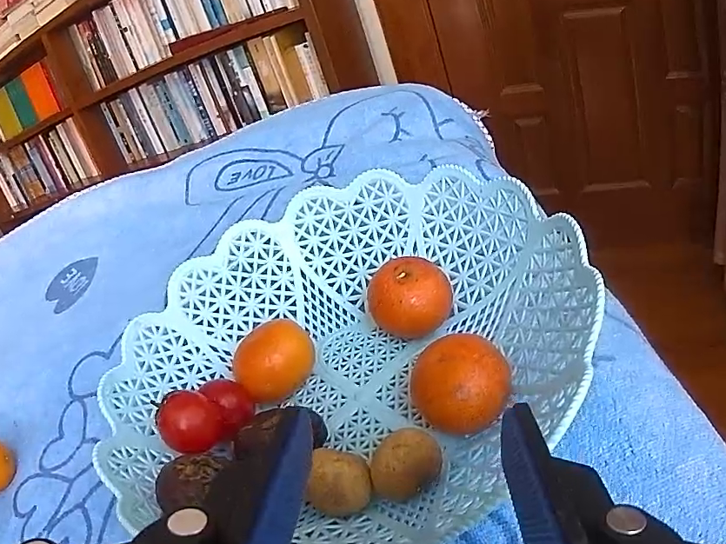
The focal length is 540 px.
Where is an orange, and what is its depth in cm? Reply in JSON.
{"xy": [462, 377], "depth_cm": 18.9}
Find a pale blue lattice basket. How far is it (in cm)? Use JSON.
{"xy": [524, 279], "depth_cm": 22.8}
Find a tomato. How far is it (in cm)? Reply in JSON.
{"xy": [186, 416], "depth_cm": 19.4}
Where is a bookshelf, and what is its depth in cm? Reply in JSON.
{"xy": [85, 134], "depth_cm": 130.3}
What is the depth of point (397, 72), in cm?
128.6
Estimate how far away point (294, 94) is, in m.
1.167
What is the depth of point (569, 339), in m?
0.184
